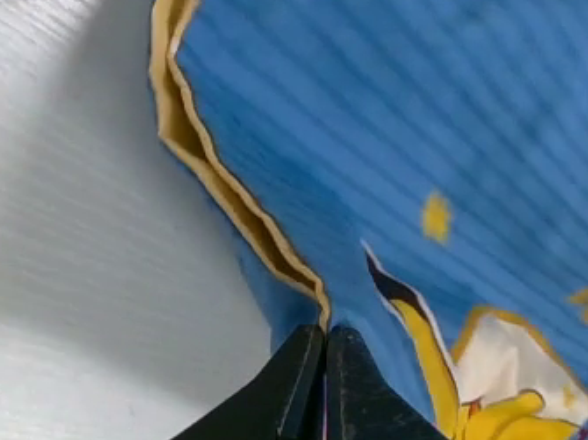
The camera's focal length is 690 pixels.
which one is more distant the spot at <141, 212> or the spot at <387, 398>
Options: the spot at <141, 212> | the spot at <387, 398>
the spot at <141, 212>
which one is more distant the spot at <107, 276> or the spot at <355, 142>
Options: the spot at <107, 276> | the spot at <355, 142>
the spot at <355, 142>
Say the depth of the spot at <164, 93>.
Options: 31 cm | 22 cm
22 cm
